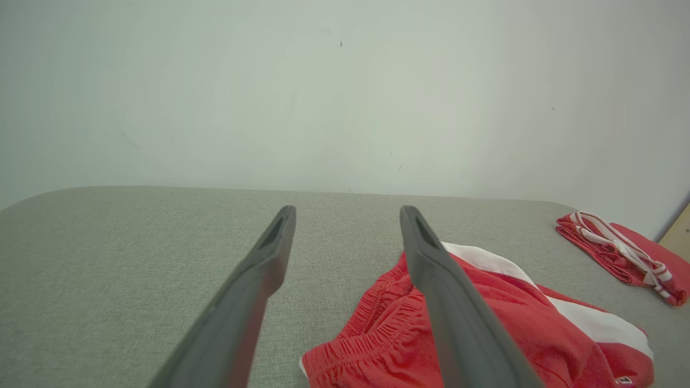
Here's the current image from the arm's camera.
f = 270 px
1. Work out how far the spot at [199, 195] is from the camera's viewpoint. Use centimetres. Just the number.
37.2
2. How far away does the spot at [587, 70] sit from the point where this was shot? Use centimetres. Just the number.
60.8
3. camera to the spot at [602, 298] distance pls
Use centimetres. Just the number.
29.0
4. Measure the straight-line distance from the spot at [587, 70] to the spot at [621, 116]. Use centimetres. Just the number.
21.8
